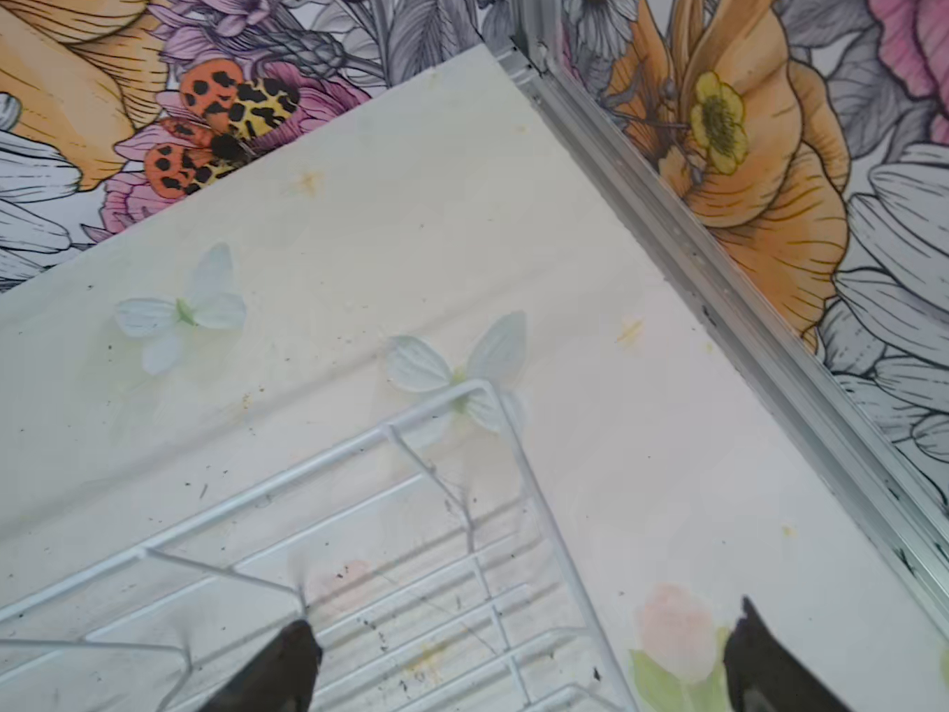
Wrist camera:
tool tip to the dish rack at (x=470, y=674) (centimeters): 20.4
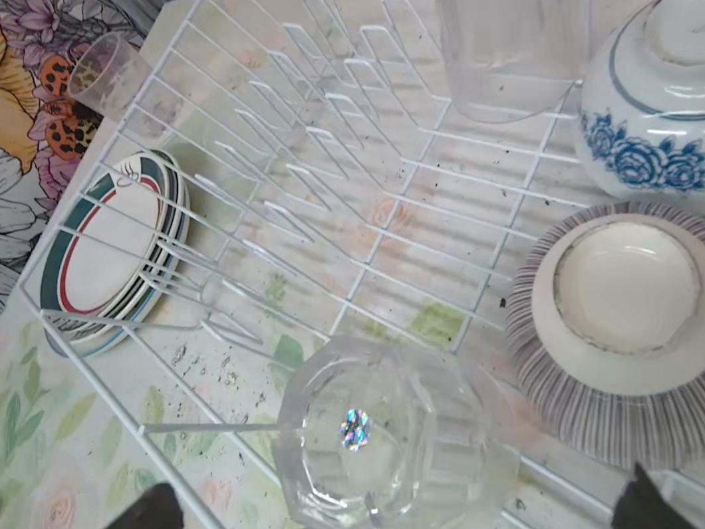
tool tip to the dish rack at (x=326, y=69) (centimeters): 41.9
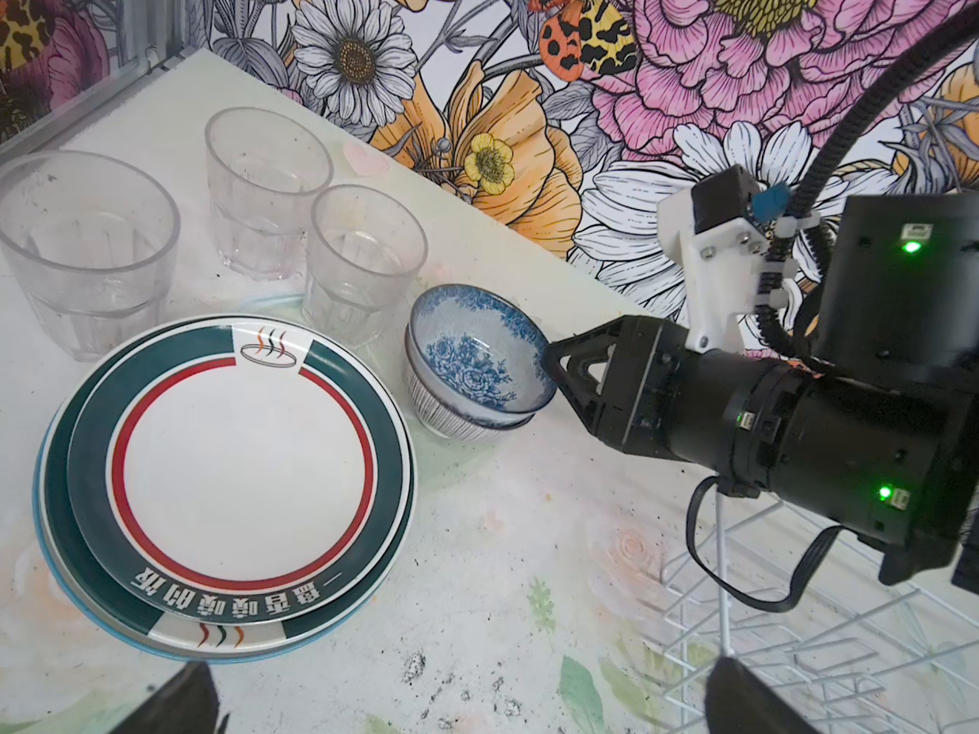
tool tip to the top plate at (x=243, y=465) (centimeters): 24.3
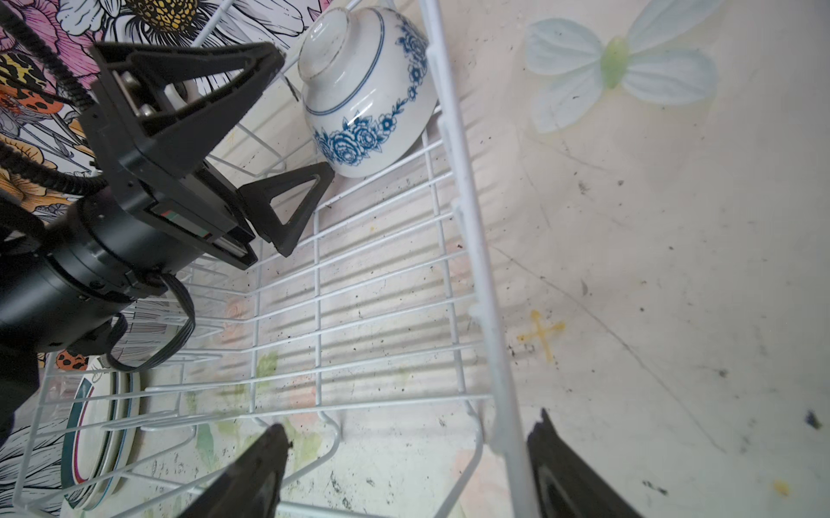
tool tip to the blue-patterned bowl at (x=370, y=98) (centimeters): 18.1
